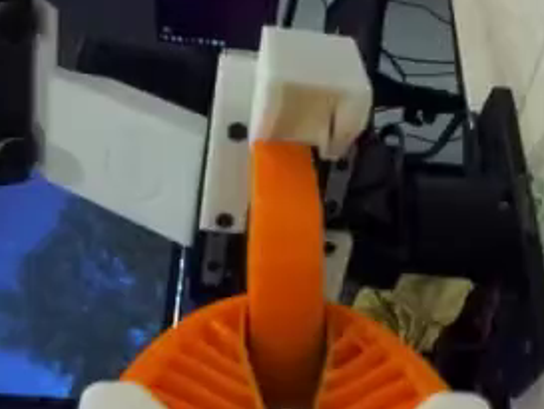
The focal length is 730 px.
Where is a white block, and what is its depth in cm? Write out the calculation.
Pixel: (307, 82)
Opposite edges: (256, 85), (370, 103)
Span in pixels = √((370 − 256)² + (103 − 85)²) = 115 px
Actual span ≈ 3.5 cm
Distance from the camera = focal length × actual span / span in pixels = 730 × 3.5 / 115 = 22.2 cm
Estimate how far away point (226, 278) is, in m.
0.33
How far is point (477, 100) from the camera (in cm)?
55.3
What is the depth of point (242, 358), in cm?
17.3
